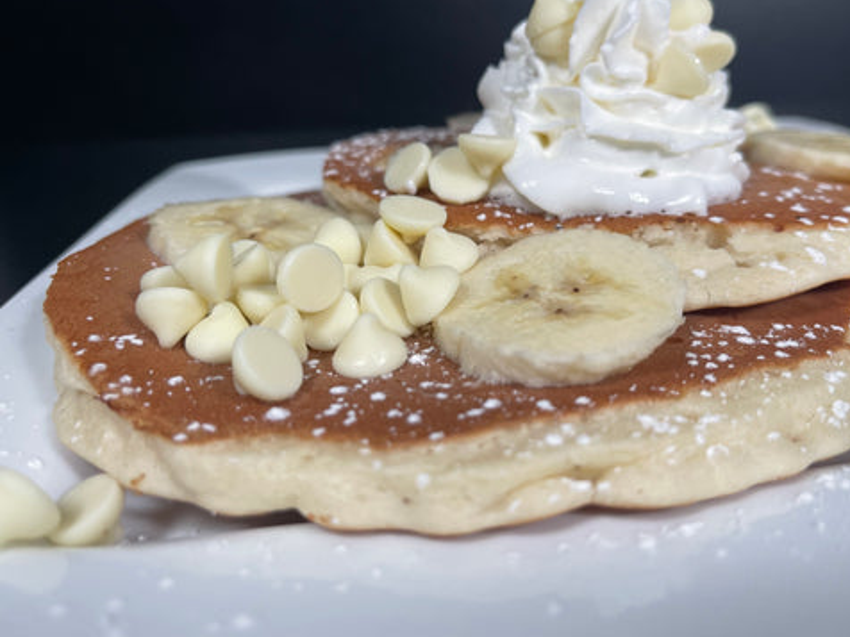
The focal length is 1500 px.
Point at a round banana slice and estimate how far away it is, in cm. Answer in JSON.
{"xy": [561, 309], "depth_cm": 18.6}
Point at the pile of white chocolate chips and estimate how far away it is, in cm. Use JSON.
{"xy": [308, 295], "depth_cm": 18.5}
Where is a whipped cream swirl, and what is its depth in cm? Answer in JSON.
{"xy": [613, 109], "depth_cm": 21.6}
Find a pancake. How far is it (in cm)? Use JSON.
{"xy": [466, 423], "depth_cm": 17.2}
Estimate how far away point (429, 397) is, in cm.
17.8
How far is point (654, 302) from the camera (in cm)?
18.6
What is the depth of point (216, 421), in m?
0.174
